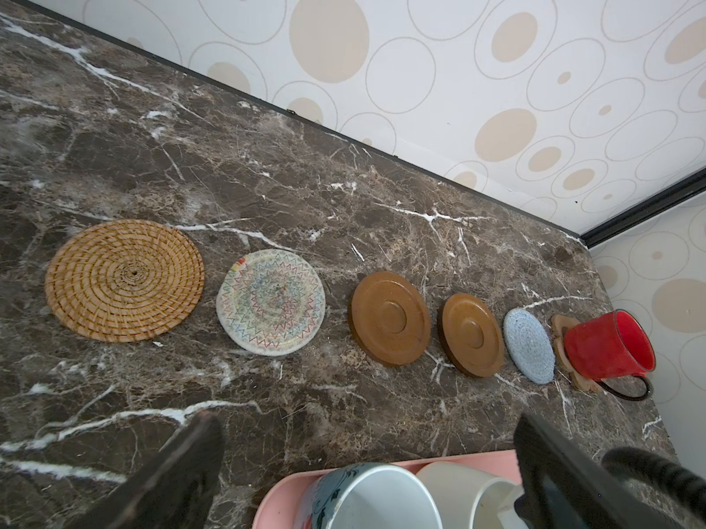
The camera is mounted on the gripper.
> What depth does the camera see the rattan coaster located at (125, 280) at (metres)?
0.261 m
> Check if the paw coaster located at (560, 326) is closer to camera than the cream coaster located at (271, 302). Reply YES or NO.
NO
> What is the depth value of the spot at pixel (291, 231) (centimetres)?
35.8 cm
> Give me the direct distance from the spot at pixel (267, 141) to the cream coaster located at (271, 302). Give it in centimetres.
21.5 cm
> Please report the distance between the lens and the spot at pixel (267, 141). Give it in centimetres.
40.2 cm
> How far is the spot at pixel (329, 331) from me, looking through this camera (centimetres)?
32.3 cm
